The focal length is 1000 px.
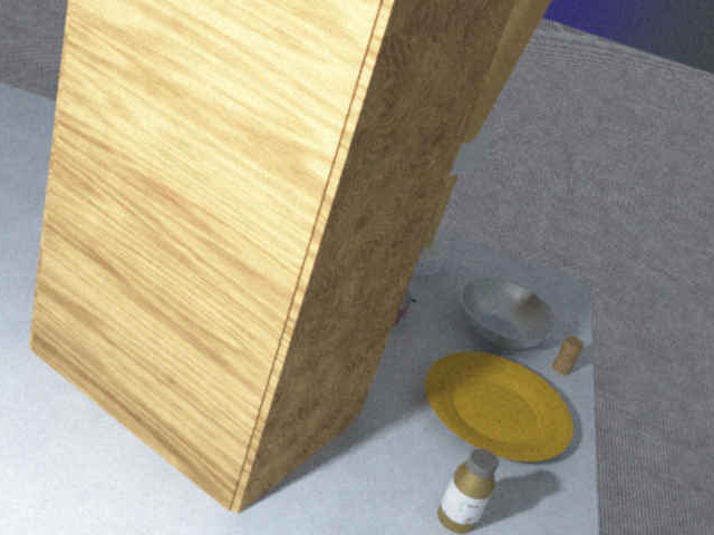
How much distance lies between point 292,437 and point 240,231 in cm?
25.9

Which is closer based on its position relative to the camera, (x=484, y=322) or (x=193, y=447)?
(x=193, y=447)

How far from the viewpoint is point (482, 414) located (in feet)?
4.036

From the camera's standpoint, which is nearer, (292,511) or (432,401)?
(292,511)

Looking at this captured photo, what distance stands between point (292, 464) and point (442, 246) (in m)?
0.510

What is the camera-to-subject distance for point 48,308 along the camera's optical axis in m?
1.063

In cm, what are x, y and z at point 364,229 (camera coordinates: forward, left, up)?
(87.9, -0.6, 3.4)

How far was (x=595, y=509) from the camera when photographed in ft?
3.780

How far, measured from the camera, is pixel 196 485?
1.018 meters

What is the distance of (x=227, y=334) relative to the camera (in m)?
0.915

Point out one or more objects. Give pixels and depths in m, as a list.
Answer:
- bottle (469, 492): 1.031 m
- cylinder (568, 356): 1.331 m
- plate (499, 406): 1.252 m

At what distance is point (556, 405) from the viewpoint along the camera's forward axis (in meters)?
1.269

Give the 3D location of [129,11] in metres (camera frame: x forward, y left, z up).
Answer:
(0.848, 0.194, 0.219)

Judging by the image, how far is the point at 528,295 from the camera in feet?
4.653

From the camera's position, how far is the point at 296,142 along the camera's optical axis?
792 millimetres

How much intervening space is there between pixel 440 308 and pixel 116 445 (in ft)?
1.753

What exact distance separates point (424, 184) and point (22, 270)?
556 mm

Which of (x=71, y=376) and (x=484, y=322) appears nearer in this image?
(x=71, y=376)
